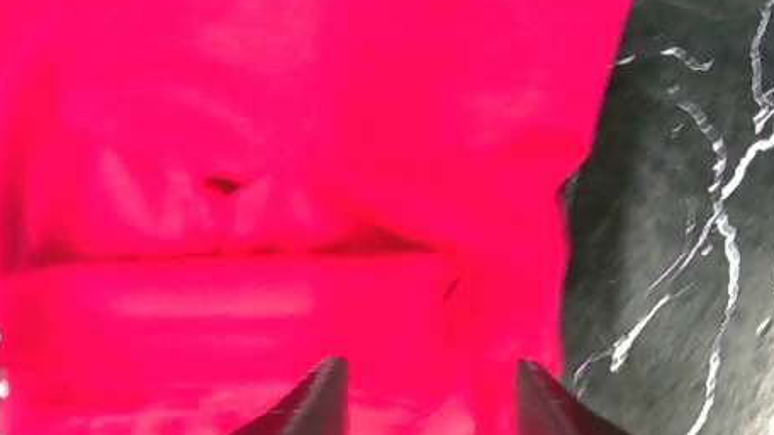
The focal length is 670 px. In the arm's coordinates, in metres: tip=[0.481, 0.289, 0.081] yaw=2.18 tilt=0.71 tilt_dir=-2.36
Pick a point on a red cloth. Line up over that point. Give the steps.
Red cloth: at (262, 123)
Where the gripper would land: (456, 322)
Offset right in the image ≈ -0.055 m
Offset up in the image ≈ 0.059 m
Image right, in the arm's axes = (cos(yaw), sin(yaw)) = (cos(2.18), sin(2.18)) = (-0.572, 0.820)
Image up, in the arm's axes = (-sin(yaw), cos(yaw)) = (-0.820, -0.572)
Move = offset right × image right + offset up × image up = -0.055 × (-0.572, 0.820) + 0.059 × (-0.820, -0.572) = (-0.017, -0.079) m
Target = tip + move = (0.481, 0.289) + (-0.017, -0.079) = (0.464, 0.210) m
Length of the move = √((-0.017)² + (-0.079)²) = 0.081 m
Lined up before the move (within 0.02 m)? 0.081 ≥ 0.02, so no
